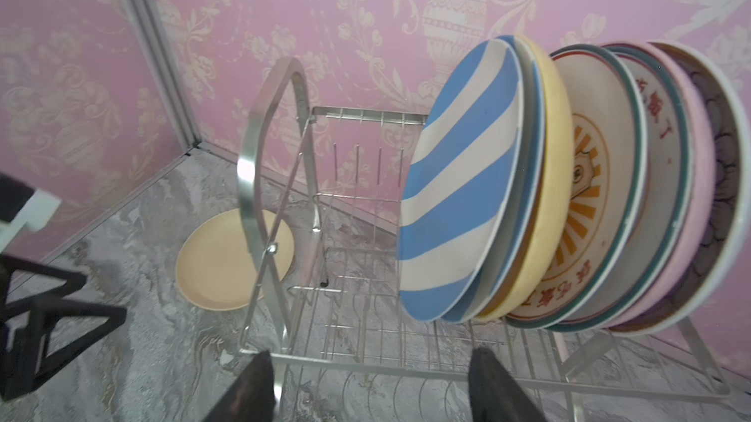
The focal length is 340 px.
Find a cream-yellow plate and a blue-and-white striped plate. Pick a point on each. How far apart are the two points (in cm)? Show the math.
Cream-yellow plate: pixel (539, 244), depth ≈ 17.5 cm
Blue-and-white striped plate: pixel (469, 141), depth ≈ 24.7 cm
Difference in the image plane ≈ 5.8 cm
Depth difference = 24.7 − 17.5 = 7.2 cm
Straight-line distance = √(difference in the image plane² + depth difference²) = √(5.8² + 7.2²) = 9.2 cm
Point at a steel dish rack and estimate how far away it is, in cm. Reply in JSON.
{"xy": [396, 421], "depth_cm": 46.2}
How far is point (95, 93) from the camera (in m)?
0.648
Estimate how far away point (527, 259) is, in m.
0.179
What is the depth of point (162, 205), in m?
0.701
